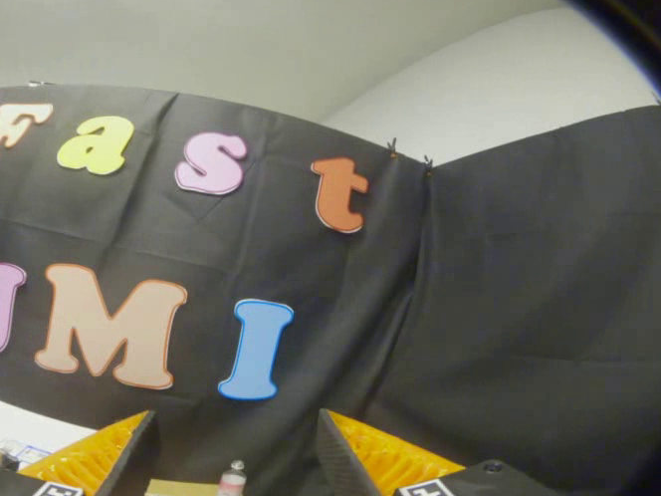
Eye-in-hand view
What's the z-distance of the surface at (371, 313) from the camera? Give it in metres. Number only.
0.933

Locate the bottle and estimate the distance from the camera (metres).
(229, 487), 0.525 metres

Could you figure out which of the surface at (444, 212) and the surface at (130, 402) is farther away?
surface at (444, 212)

